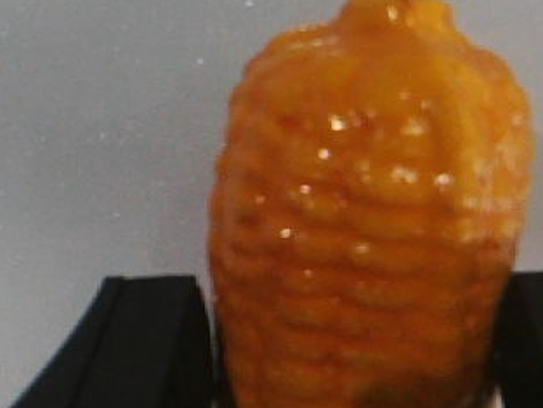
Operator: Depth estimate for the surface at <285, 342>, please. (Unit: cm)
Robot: 10.4 cm
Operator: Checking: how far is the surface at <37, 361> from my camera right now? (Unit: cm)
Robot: 17.2 cm
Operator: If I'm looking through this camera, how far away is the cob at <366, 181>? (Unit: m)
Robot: 0.097 m
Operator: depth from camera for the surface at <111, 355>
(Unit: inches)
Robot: 3.8 in
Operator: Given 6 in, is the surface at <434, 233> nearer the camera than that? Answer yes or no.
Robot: Yes
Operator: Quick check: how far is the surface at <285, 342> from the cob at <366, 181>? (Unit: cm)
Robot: 2.2 cm
